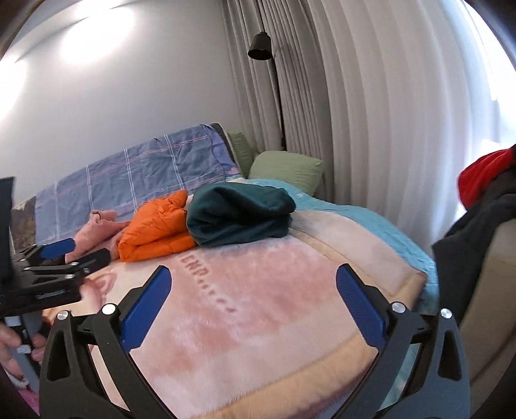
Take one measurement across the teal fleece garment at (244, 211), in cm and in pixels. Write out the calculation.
Real size ≈ 22.2 cm
Endpoints: (187, 218), (295, 205)
Apparent size = √((295 - 187)² + (218 - 205)²) = 109 px
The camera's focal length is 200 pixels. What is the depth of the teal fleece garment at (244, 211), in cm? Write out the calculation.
Distance from the camera = focal length · real size / apparent size = 200 · 22.2 / 109 = 40.7 cm
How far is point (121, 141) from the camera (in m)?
1.13
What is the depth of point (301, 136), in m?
1.08
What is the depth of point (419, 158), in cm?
54.1
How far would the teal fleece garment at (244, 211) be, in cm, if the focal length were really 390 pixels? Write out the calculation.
Distance from the camera = focal length · real size / apparent size = 390 · 22.2 / 109 = 79.4 cm
